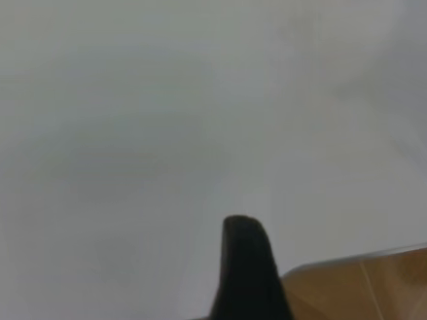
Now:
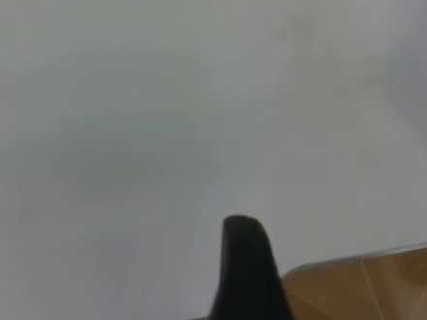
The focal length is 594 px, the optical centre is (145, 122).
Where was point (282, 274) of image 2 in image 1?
[282, 274]
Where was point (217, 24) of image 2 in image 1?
[217, 25]
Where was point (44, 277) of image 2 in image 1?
[44, 277]
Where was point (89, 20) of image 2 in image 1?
[90, 21]
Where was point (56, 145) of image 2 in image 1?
[57, 145]
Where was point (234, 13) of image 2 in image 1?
[235, 14]
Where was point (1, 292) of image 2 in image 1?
[2, 292]
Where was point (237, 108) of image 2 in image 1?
[238, 109]
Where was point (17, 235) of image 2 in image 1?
[18, 236]
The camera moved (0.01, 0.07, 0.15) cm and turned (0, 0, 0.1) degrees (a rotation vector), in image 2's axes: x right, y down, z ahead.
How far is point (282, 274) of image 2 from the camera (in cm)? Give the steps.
In image 1: (282, 274)
Lens distortion: small
With the camera's turn undone = (282, 274) rotated by (0, 0, -0.1) degrees = (282, 274)
Shift in x = 282 - 282 = 0 px, too small to triangulate
Estimated depth ≈ 46.0 cm
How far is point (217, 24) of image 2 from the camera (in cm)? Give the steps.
In image 1: (217, 25)
Lens distortion: small
With the camera's turn undone = (217, 25) rotated by (0, 0, -0.1) degrees = (217, 25)
Shift in y = 25 - 24 = 1 px, too small to triangulate
Estimated depth ≈ 56.4 cm
